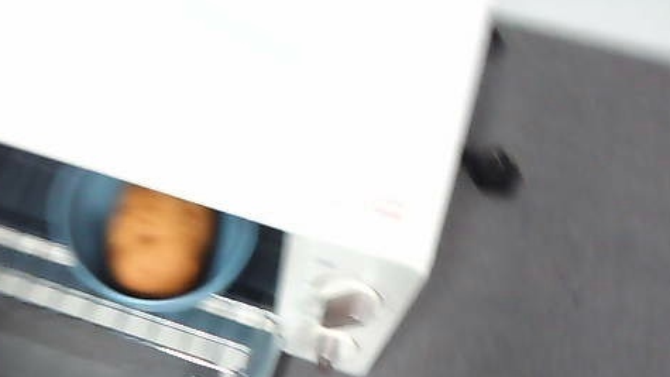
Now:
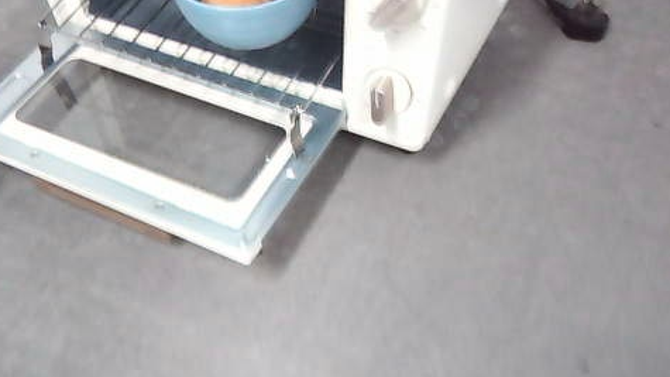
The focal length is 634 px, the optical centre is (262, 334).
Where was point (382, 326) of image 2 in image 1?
out of view
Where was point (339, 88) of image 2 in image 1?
[270, 311]
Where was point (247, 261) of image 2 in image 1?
out of view
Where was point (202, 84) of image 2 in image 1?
[113, 307]
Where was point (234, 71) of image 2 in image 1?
hidden
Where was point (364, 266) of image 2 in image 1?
out of view
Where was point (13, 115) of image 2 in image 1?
out of view
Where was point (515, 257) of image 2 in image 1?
out of view
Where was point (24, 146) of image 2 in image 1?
out of view
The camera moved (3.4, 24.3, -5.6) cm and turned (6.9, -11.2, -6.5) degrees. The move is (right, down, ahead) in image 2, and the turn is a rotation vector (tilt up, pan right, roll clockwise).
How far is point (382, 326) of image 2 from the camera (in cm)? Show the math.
Match in image 1: out of view, so can't triangulate
Depth by eye ≈ 46.3 cm
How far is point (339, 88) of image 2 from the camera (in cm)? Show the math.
Match in image 1: (270, 311)
Lens distortion: small
Without the rotation = (270, 311) rotated by (-6.9, 11.2, 6.5) degrees = (394, 396)
Shift in y = 396 - 88 = 308 px
Pixels from centre = 396 - 334 = 62 px
Depth = (focal length × move down - pixels from centre × move ahead) / shift = (634 × 24.3 - 62 × (-5.6)) / 308 = (15406.2 - (-347.2)) / 308 = 15753.4 / 308 = 51.1 cm
